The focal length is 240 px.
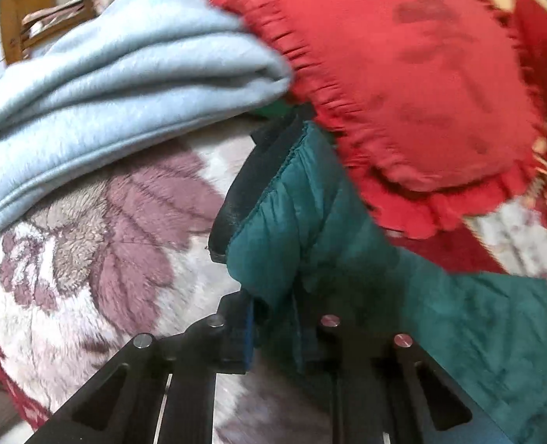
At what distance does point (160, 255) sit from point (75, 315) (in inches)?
2.73

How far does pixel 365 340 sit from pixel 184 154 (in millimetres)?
148

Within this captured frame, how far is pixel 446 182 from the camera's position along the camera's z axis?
0.184m

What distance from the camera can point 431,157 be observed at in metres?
0.170

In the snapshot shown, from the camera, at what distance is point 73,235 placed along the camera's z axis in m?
0.109

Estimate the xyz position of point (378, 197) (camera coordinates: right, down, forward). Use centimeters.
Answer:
(9.8, -2.2, 20.8)

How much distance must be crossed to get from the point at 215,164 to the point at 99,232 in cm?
8.9

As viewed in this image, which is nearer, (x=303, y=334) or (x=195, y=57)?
(x=303, y=334)

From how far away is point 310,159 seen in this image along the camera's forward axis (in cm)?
11.4

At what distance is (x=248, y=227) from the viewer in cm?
9.5

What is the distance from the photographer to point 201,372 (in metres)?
0.054

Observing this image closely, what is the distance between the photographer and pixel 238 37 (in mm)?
133

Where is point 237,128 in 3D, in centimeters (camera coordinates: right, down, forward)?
(-2.7, -7.0, 17.1)

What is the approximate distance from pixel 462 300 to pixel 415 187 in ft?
0.355

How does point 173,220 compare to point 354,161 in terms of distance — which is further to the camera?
point 354,161

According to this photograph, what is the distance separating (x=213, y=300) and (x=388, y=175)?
0.171 meters

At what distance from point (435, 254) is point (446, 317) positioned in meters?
0.095

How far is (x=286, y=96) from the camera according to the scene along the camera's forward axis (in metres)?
0.166

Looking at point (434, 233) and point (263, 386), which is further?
point (434, 233)

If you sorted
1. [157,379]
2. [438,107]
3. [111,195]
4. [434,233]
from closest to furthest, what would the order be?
[157,379], [111,195], [438,107], [434,233]

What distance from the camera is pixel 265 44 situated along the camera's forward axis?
0.476 feet

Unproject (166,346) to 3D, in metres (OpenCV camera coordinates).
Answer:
(-0.036, 0.042, 0.067)

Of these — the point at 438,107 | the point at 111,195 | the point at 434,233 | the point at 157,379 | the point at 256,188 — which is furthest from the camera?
the point at 434,233
